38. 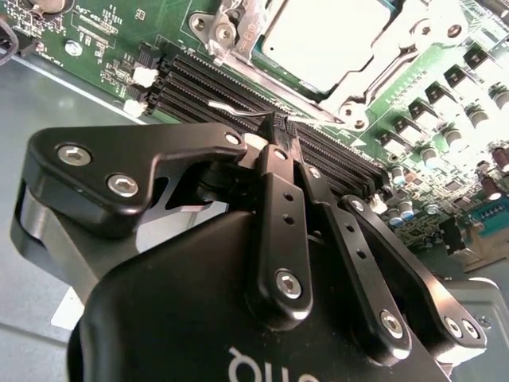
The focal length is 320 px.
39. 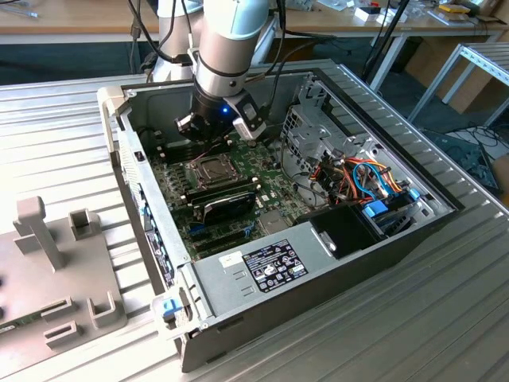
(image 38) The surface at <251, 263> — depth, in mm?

Roughly 75 mm

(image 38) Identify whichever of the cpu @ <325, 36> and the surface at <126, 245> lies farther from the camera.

The cpu @ <325, 36>

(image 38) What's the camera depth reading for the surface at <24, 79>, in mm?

Roughly 159 mm

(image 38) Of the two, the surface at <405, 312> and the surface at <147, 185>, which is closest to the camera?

The surface at <147, 185>

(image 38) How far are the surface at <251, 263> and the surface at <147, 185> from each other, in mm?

Roughly 32 mm

